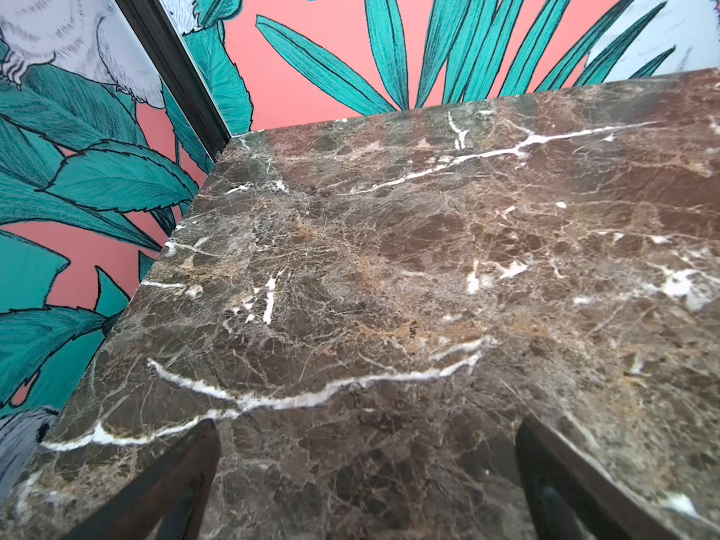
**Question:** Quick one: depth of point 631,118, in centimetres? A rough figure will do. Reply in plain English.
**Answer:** The distance between the lens and point 631,118 is 27 centimetres.

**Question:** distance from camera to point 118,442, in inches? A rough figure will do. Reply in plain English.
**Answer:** From the lens, point 118,442 is about 8 inches away.

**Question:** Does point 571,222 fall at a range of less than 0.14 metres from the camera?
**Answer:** no

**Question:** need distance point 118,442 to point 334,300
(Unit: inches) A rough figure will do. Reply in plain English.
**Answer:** The vector from point 118,442 to point 334,300 has a length of 6 inches.

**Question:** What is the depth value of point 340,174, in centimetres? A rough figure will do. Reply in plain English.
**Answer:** The distance between the lens and point 340,174 is 31 centimetres.

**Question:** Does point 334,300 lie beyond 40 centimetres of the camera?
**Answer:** no

